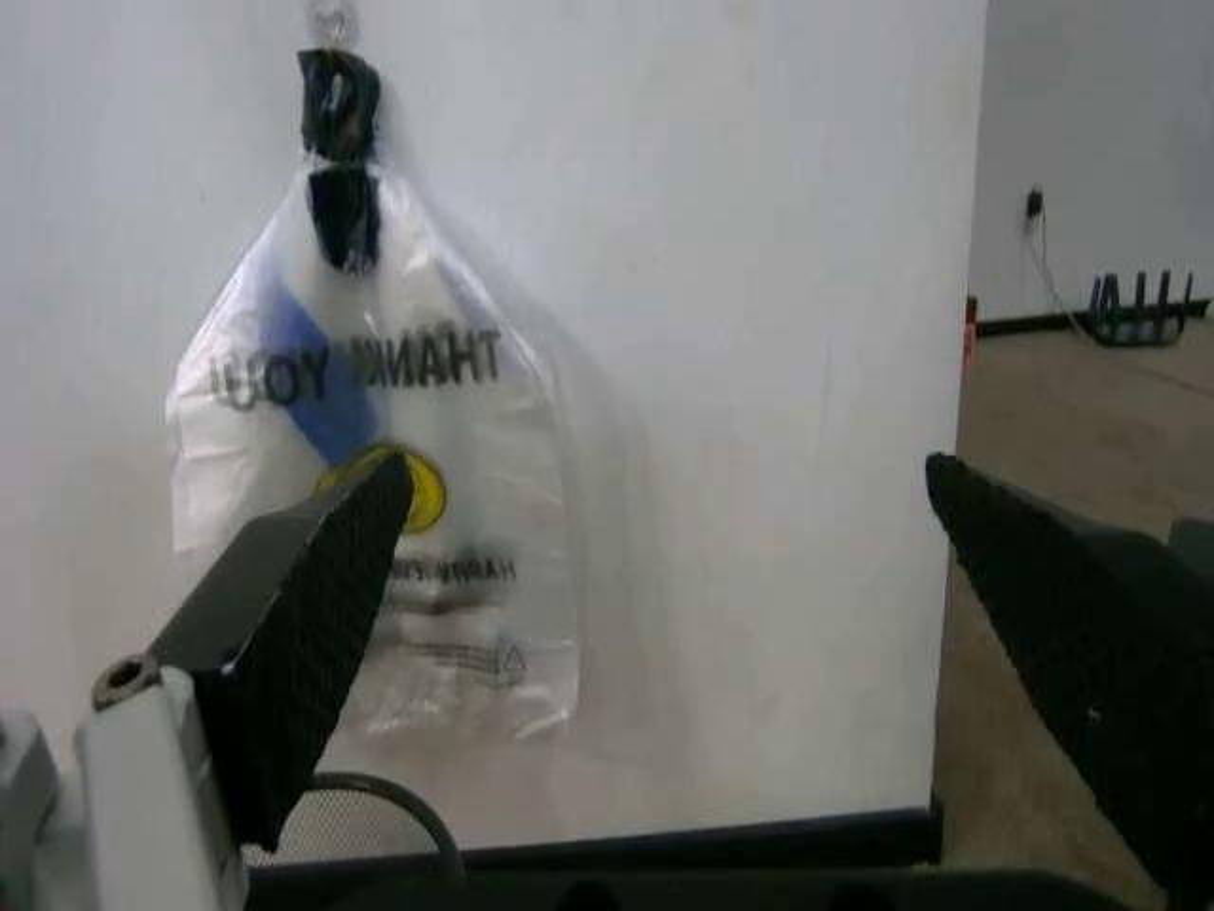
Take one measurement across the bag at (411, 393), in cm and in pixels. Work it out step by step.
Physical size ≈ 30.0 cm
Edges: (167, 405), (555, 386)
Apparent size = √((555 - 167)² + (405 - 386)²) = 388 px
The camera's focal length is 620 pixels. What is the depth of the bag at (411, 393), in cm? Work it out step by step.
Distance from the camera = focal length × physical size / apparent size = 620 × 30.0 / 388 = 47.9 cm
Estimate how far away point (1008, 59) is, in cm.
222.4
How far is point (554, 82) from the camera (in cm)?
47.6
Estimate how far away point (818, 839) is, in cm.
61.9
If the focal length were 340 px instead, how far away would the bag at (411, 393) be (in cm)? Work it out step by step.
Distance from the camera = focal length × physical size / apparent size = 340 × 30.0 / 388 = 26.3 cm
